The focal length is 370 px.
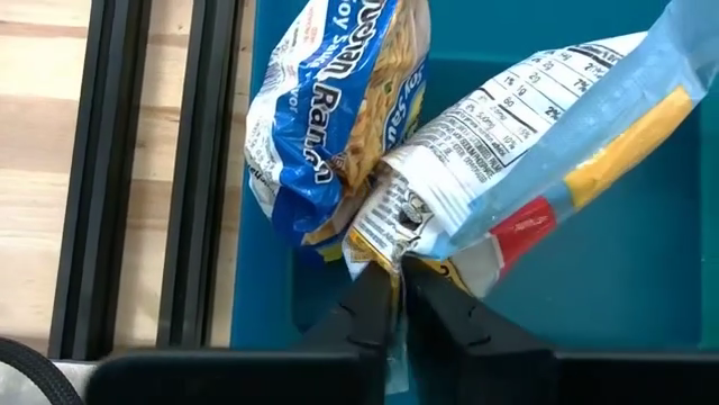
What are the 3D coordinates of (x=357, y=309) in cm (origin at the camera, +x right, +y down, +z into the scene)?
(-0.1, 2.0, 7.0)

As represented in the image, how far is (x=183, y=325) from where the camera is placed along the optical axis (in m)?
0.198

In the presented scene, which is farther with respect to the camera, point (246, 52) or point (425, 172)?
point (246, 52)

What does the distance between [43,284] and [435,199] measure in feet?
0.760

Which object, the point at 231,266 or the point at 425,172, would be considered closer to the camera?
the point at 425,172

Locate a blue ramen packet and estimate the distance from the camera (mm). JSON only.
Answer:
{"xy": [326, 113], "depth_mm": 106}

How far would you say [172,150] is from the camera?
0.212m

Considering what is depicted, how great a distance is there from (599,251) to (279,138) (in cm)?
19.5

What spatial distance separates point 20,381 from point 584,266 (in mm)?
298

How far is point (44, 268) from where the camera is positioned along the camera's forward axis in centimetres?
20.6

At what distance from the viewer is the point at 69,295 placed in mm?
192

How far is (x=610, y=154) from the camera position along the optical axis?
106 millimetres

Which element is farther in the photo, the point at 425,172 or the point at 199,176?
the point at 199,176

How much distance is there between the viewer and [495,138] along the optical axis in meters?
0.105

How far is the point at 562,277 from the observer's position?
0.207 meters

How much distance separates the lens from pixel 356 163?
11.3 centimetres

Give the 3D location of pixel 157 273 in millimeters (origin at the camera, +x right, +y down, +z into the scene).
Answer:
(-117, 39, 206)

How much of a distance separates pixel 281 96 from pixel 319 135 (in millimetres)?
18
